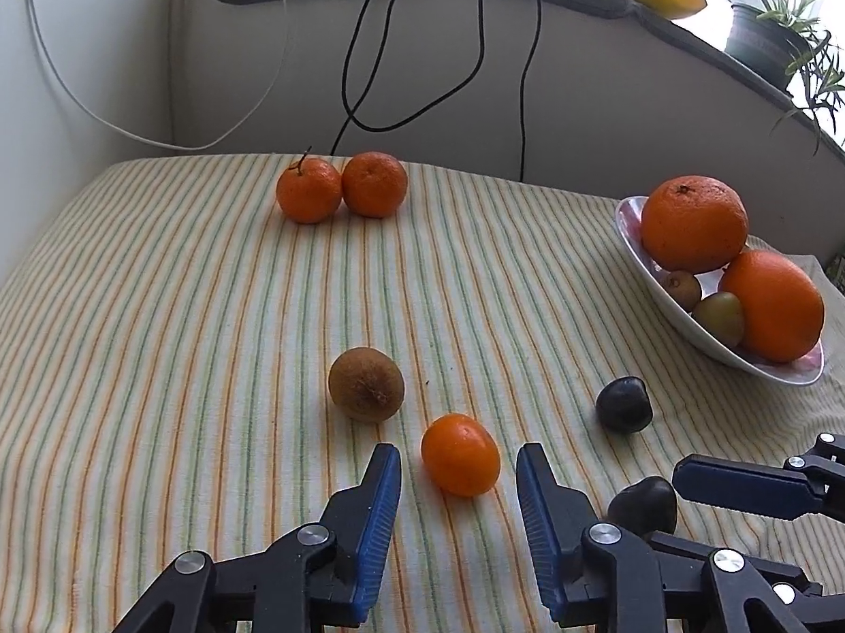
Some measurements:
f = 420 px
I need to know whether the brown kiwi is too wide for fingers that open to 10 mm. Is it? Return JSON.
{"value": true}
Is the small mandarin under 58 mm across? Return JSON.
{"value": true}
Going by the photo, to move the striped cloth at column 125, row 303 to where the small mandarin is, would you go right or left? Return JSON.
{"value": "right"}
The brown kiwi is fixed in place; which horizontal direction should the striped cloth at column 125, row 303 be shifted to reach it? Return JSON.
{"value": "right"}
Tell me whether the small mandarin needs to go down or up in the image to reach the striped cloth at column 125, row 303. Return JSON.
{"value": "up"}
